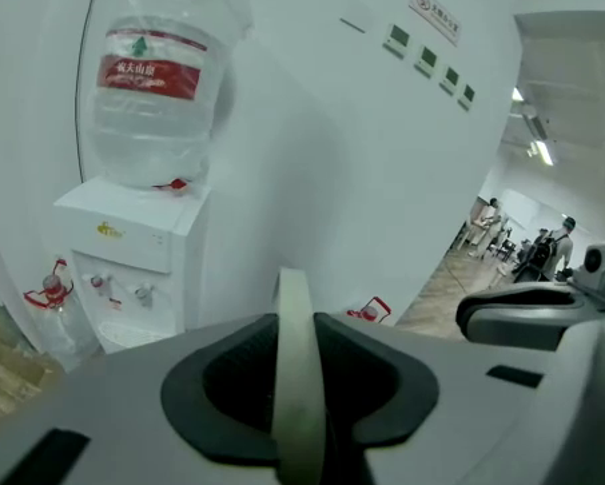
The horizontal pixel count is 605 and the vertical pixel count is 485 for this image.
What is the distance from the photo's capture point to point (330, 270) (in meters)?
0.819

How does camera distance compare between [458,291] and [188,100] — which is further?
[458,291]

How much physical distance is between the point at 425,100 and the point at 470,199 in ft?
1.891

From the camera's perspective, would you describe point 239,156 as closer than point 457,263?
Yes

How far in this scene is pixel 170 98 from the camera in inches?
9.30

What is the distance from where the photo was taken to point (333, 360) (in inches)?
3.61

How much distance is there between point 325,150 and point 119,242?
1.809ft

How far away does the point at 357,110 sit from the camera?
50.3cm

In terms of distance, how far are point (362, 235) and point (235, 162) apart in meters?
0.521

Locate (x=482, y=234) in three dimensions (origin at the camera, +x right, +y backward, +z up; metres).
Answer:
(4.534, -4.112, 0.095)

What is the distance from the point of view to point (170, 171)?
328 mm

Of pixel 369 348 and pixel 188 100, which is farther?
pixel 188 100

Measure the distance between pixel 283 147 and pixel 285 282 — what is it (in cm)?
48.9

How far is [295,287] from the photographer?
5.04 inches

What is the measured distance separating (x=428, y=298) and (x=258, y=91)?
2308mm

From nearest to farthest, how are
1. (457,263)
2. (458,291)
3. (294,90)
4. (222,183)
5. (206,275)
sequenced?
(294,90)
(222,183)
(206,275)
(458,291)
(457,263)

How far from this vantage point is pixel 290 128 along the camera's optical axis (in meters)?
0.497

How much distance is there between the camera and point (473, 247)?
14.286 feet

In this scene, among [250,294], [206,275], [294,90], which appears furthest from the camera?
[250,294]

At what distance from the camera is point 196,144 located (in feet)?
1.104

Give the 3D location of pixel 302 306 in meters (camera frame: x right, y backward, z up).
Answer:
(0.000, -0.116, -0.038)

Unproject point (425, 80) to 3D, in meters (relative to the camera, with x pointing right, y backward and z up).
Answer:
(0.413, -0.480, 0.521)

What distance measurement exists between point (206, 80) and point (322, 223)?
0.531m
